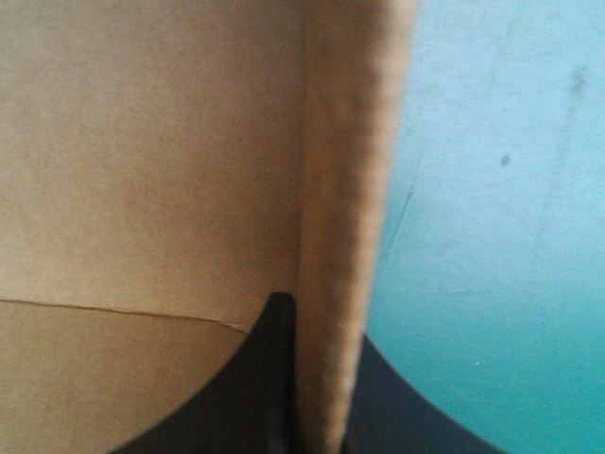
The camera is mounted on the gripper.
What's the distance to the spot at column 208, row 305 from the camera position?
19.0 centimeters
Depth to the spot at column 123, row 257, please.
18.5 centimeters
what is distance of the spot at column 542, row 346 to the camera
19.2 centimeters
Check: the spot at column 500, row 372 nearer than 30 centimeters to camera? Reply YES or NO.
YES
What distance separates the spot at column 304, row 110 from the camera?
17.4 centimeters
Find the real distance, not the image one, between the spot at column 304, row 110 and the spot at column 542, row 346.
13.6 centimeters
